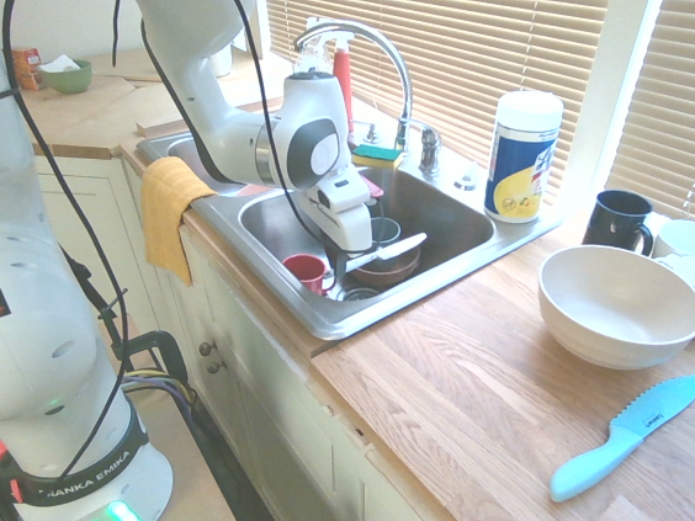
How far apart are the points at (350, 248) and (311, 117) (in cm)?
19.9
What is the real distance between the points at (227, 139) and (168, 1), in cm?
22.0
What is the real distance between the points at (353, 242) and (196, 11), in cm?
37.4
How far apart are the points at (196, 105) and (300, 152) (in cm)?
13.3
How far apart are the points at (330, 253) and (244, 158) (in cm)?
27.1
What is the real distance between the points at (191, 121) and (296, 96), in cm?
13.4
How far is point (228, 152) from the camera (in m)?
0.624
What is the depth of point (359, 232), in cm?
71.5
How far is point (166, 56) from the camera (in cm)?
49.5
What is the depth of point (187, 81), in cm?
55.0
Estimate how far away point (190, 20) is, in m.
0.427
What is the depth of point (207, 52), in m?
0.472
